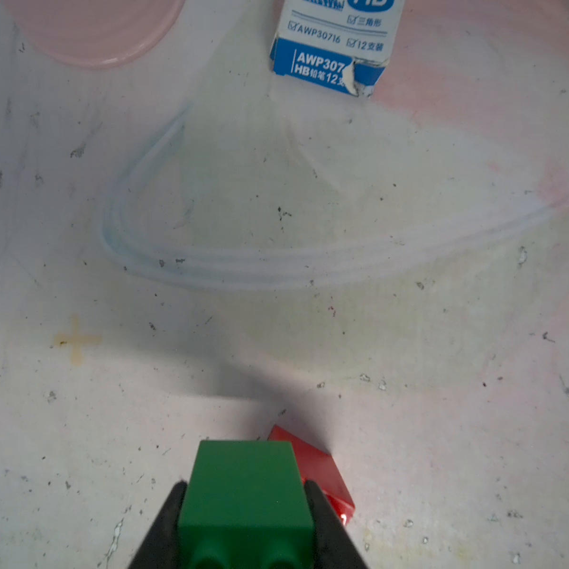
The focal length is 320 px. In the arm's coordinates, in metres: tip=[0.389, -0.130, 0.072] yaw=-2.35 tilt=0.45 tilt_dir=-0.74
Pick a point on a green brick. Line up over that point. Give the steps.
Green brick: pixel (247, 526)
Where the gripper would land: (245, 485)
Gap right in the image ≈ 0.001 m
Gap up in the image ≈ 0.008 m (as if seen from straight overhead; perspective puts the point's pixel below the landing spot)
Image right, in the arm's axes = (cos(yaw), sin(yaw)) = (cos(-2.35), sin(-2.35)) = (-0.703, -0.711)
Image up, in the arm's axes = (-sin(yaw), cos(yaw)) = (0.711, -0.703)
Move = gap right * image right + gap up * image up = 0.001 * (-0.703, -0.711) + 0.008 * (0.711, -0.703) = (0.005, -0.006) m
Target = tip + move = (0.389, -0.130) + (0.005, -0.006) = (0.394, -0.136) m
Length of the move = sqrt(0.005^2 + (-0.006)^2) = 0.008 m
Lined up before the move (within 0.02 m)? 0.008 < 0.02, so yes
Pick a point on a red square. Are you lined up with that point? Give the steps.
Red square: pixel (316, 465)
Where the gripper would land: (245, 485)
Gap right in the image ≈ 0.031 m
Gap up in the image ≈ -0.017 m (as if seen from straight overhead; perspective puts the point's pixel above the landing spot)
Image right, in the arm's axes = (cos(yaw), sin(yaw)) = (cos(-2.35), sin(-2.35)) = (-0.703, -0.711)
Image up, in the arm's axes = (-sin(yaw), cos(yaw)) = (0.711, -0.703)
Move = gap right * image right + gap up * image up = 0.031 * (-0.703, -0.711) + (-0.017) * (0.711, -0.703) = (-0.034, -0.010) m
Target = tip + move = (0.389, -0.130) + (-0.034, -0.010) = (0.355, -0.140) m
Length of the move = sqrt((-0.034)^2 + (-0.010)^2) = 0.035 m
Lined up (within 0.02 m)? 0.035 >= 0.02, so no
